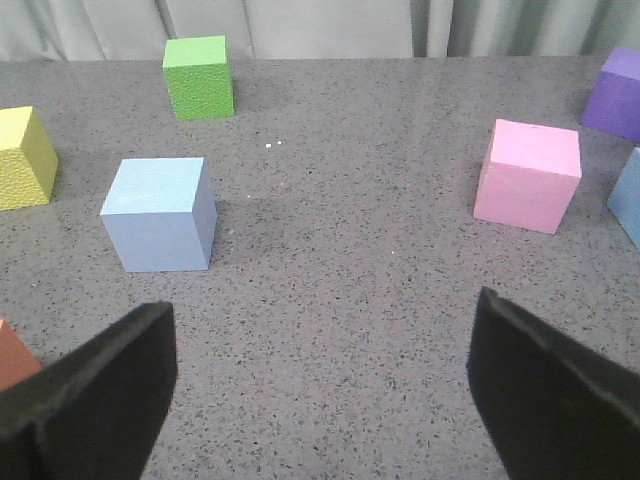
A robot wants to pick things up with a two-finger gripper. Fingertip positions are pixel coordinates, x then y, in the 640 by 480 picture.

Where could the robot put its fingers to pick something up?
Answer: [[470, 167], [581, 187]]

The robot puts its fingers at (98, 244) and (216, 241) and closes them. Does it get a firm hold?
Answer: Yes

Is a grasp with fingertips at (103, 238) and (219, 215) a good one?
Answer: Yes

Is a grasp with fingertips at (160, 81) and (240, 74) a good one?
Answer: Yes

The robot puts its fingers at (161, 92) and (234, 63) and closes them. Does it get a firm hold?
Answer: Yes

